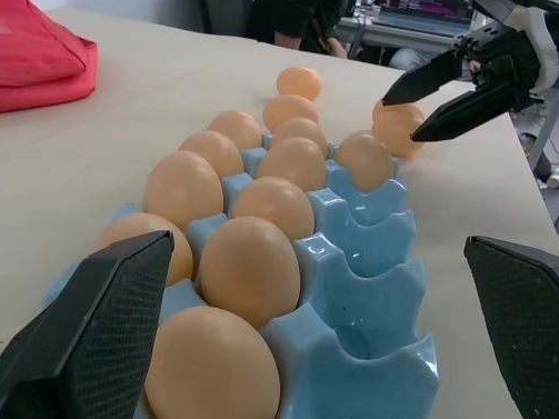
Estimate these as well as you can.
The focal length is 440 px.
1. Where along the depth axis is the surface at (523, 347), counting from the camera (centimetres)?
7.7 cm.
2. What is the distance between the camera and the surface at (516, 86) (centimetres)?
27.1 cm.
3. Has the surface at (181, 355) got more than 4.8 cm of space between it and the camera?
Yes.
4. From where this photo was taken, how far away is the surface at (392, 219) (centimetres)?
20.0 cm.
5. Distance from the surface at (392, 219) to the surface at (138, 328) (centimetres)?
14.3 cm.
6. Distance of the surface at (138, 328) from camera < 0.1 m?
Yes.
